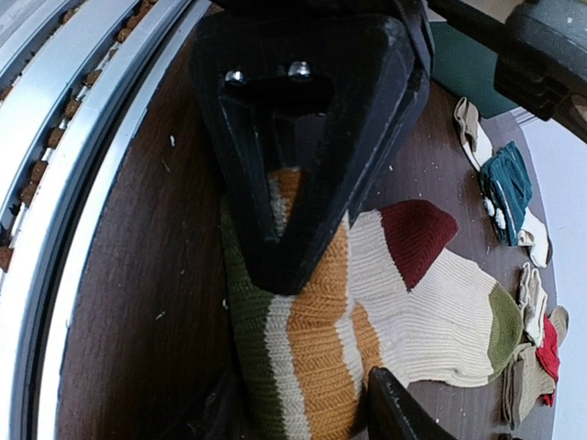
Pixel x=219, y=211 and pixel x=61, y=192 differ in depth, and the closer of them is pixel x=61, y=192.
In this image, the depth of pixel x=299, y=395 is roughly 3.1 in.
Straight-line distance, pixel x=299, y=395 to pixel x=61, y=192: 3.8 in.
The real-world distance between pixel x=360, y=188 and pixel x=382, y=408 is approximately 2.6 in.
